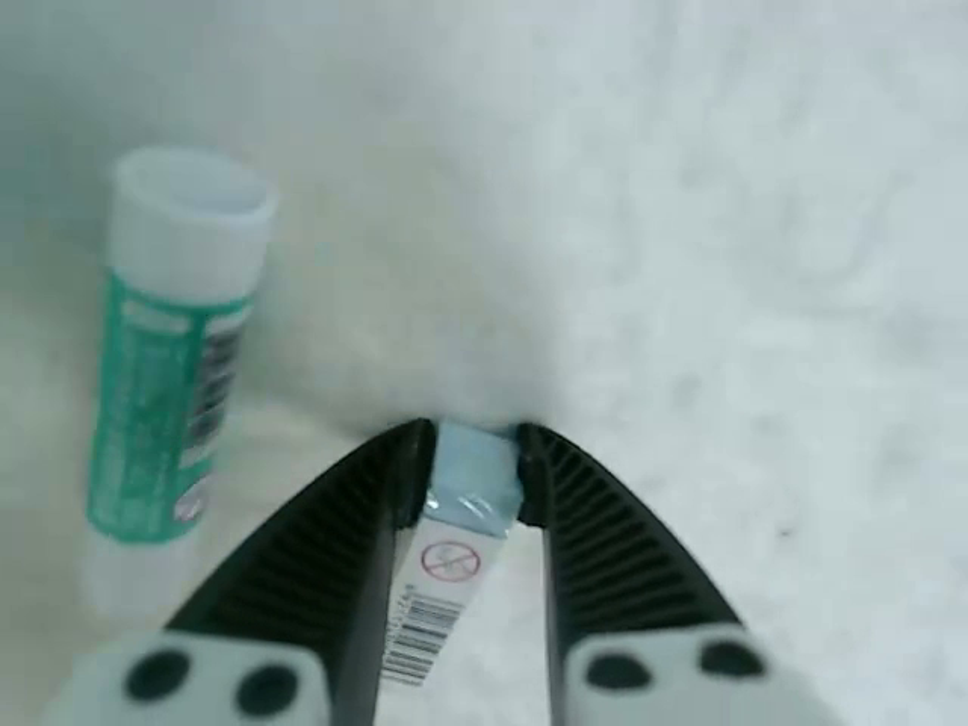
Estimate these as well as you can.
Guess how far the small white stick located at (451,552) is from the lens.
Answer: about 13.7 cm
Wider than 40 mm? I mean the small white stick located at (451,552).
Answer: nope
